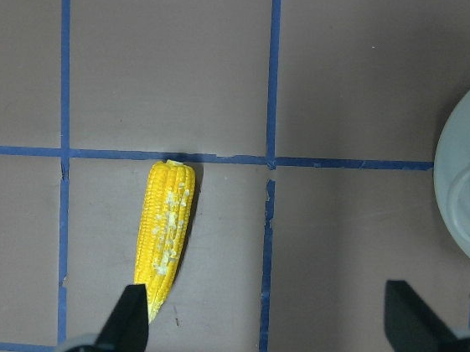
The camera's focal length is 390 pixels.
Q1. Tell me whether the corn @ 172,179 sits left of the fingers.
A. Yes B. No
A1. A.

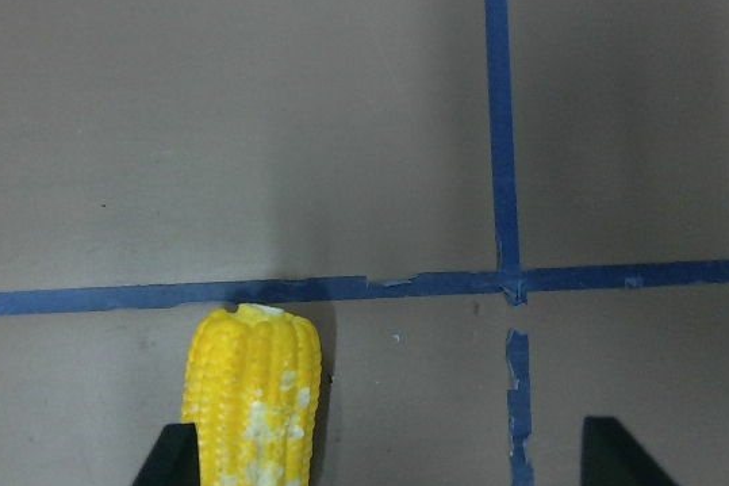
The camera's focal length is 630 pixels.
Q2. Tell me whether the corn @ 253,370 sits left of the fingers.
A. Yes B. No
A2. A.

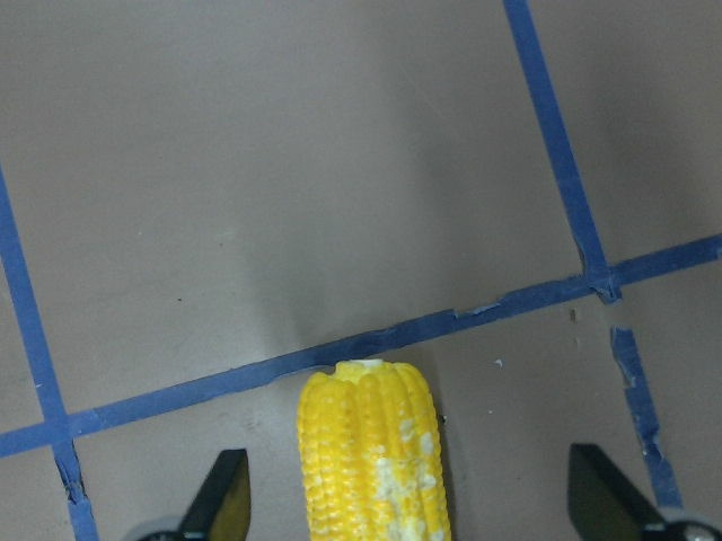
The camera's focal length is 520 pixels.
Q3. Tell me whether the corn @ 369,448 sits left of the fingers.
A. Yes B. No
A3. A.

